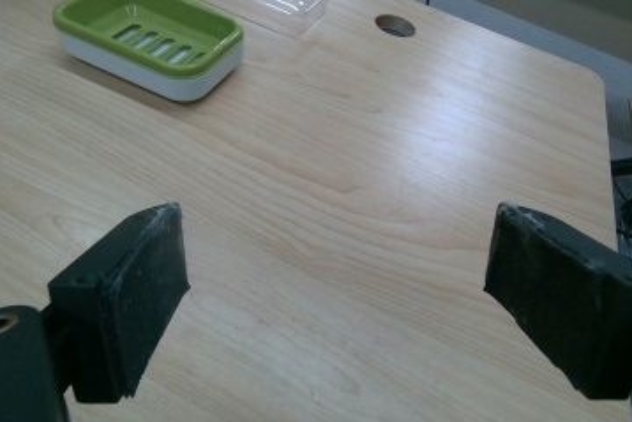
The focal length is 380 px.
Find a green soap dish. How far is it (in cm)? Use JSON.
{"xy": [166, 43], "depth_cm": 33.7}
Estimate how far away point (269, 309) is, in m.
0.219
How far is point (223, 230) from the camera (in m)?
0.244
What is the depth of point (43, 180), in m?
0.243
